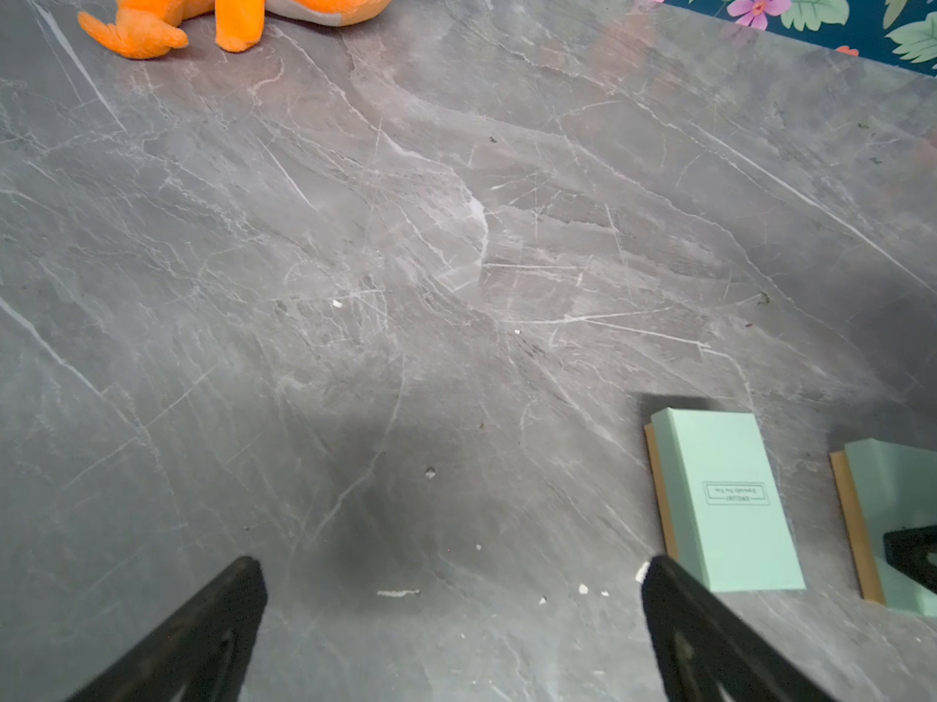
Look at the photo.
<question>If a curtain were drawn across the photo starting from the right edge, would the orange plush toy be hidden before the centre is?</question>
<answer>No.</answer>
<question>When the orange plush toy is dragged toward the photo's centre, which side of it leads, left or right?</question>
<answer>Right.</answer>
